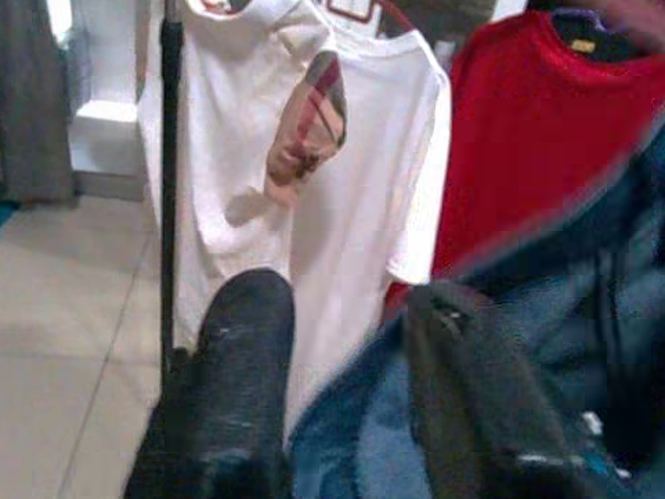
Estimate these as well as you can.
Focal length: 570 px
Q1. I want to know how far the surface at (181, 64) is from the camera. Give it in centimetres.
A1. 68.8cm.

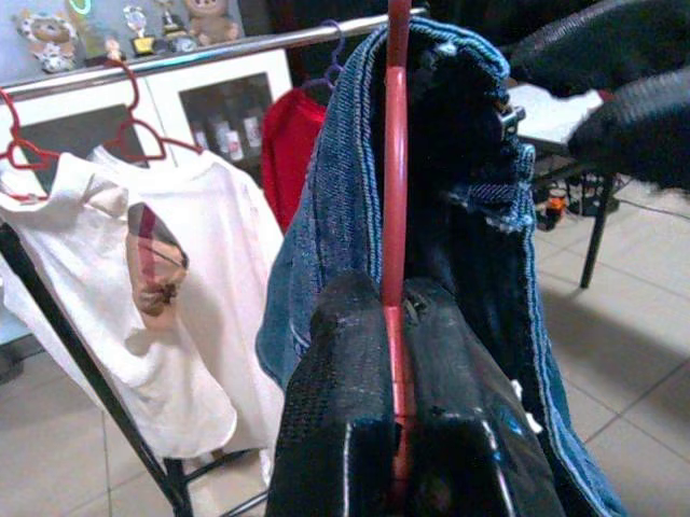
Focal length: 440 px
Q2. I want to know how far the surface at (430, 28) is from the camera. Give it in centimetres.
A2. 10.7cm.

